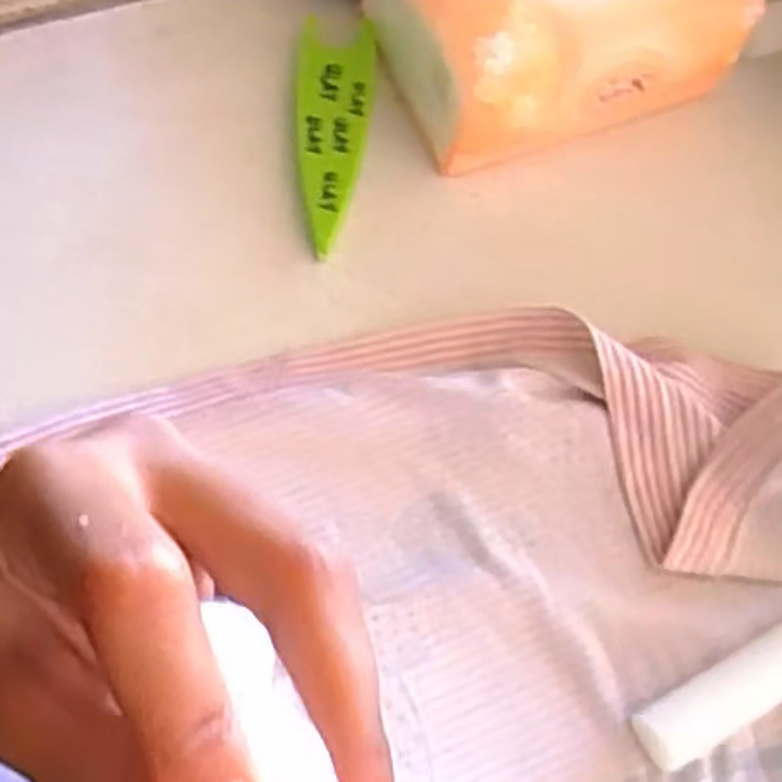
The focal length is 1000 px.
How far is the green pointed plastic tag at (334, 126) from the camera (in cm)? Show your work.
Edges: (336, 39), (323, 259)
Physical size ~ 8.6 cm
Size in the image = sqrt((336 - 323)**2 + (259 - 39)**2) = 220 px
Depth = focal length * physical size / size in the image = 1000 * 8.6 / 220 = 39.1 cm
